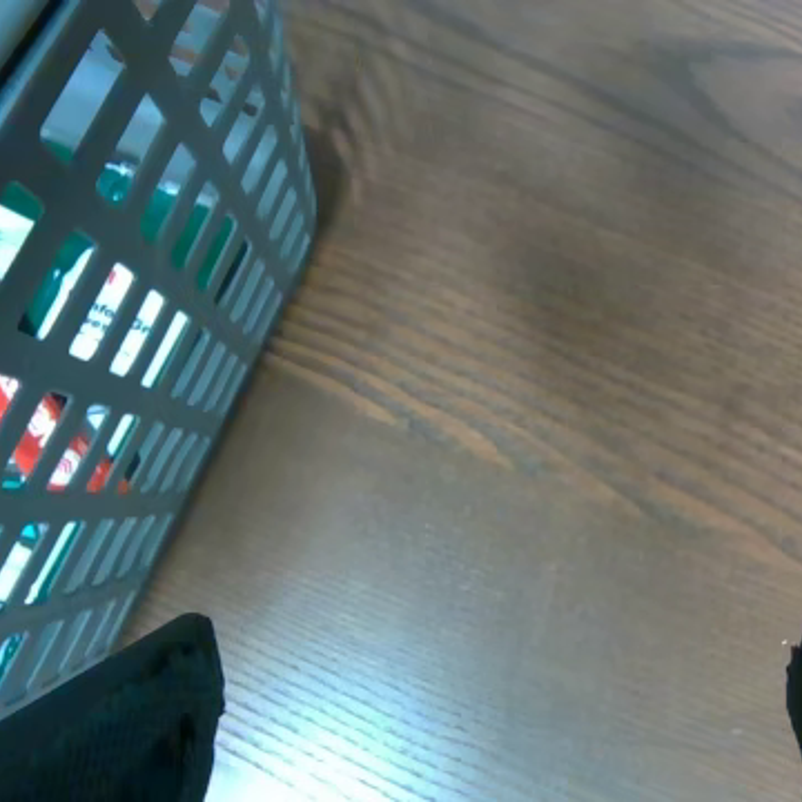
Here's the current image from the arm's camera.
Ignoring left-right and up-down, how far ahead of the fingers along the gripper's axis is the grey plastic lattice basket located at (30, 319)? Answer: That'd be 88 mm.
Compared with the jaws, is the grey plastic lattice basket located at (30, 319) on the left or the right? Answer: Pretty sure it's left.
